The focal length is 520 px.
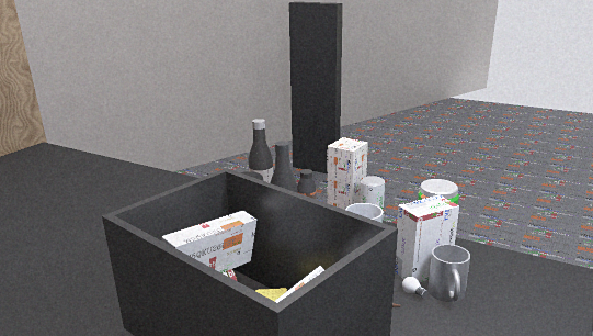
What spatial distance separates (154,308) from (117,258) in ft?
0.335

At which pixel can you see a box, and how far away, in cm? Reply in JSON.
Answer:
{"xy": [217, 241], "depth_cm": 86.4}

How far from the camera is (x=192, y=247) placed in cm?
82.4

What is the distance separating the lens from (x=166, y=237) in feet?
2.677

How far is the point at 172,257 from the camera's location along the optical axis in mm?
708

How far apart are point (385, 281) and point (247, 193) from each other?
0.315 meters

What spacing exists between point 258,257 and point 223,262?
4.37 inches

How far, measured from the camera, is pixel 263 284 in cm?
100.8

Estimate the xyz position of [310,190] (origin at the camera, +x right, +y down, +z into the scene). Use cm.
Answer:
(3.4, 5.5, 123.8)

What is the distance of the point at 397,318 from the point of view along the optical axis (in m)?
0.909

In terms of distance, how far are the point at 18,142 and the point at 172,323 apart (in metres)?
1.291

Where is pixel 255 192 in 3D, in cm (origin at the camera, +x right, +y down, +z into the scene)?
(-7.4, 4.6, 94.0)

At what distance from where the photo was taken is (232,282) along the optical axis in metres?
0.642

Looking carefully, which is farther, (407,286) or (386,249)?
(407,286)

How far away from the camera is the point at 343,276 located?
2.221 ft

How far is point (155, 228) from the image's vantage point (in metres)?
0.887

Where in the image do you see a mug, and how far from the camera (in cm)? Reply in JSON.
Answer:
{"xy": [448, 272], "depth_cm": 92.9}

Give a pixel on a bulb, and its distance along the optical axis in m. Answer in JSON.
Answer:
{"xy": [413, 287], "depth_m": 0.958}
